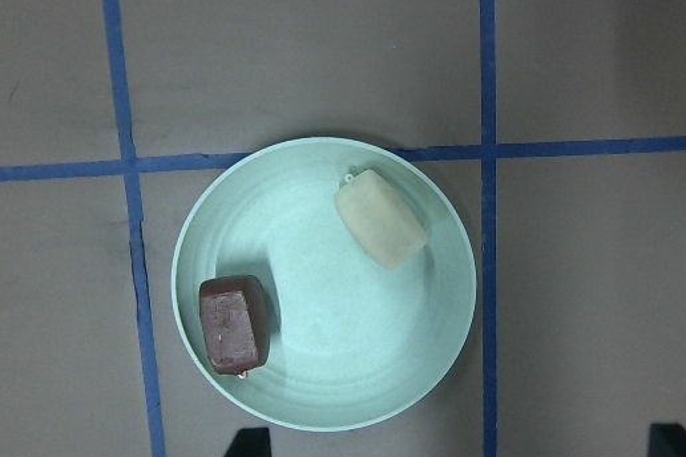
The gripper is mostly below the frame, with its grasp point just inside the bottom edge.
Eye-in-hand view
The cream bun near (379,218): still ahead of the fingertips after they advance 40 cm in the direction they face? (Y/N)
Answer:
N.
gripper has to go left to reach the brown bun near (235,322)? (Y/N)
Answer:
Y.
Measure the sideways offset of the cream bun near (379,218) from the jaws. In cm, please.
Answer:
Left 3.2 cm.
vertical offset, wrist-cam image, gripper line to the cream bun near (379,218)
In cm, please.
Answer:
Up 3.2 cm.
how far till the fingertips are even with the brown bun near (235,322)
In cm, please.
Answer:
22.5 cm.
